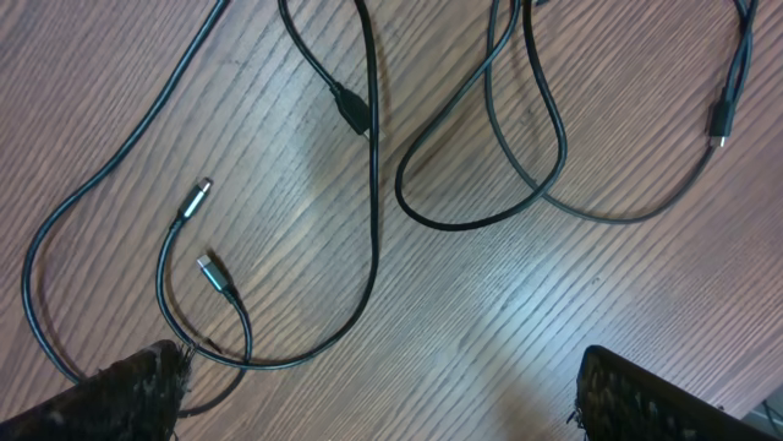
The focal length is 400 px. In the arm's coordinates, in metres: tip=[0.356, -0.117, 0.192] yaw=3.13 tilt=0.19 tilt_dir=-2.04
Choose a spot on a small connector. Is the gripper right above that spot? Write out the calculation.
Small connector: pixel (197, 195)
Spot straight below the gripper: (366, 196)
Error right in the picture ≈ -0.117 m
Error up in the picture ≈ 0.004 m
Picture right, in the arm's axes = (cos(yaw), sin(yaw)) = (cos(3.13), sin(3.13)) = (-1.000, 0.012)
Picture up, in the arm's axes = (-sin(yaw), cos(yaw)) = (-0.012, -1.000)
Move = error right × picture right + error up × picture up = -0.117 × (-1.000, 0.012) + 0.004 × (-0.012, -1.000) = (0.117, -0.005) m
New position = tip + move = (0.356, -0.117) + (0.117, -0.005) = (0.473, -0.122) m
Length of the move = √(0.117² + (-0.005)²) = 0.117 m
Lined up (within 0.02 m)? 0.117 ≥ 0.02, so no
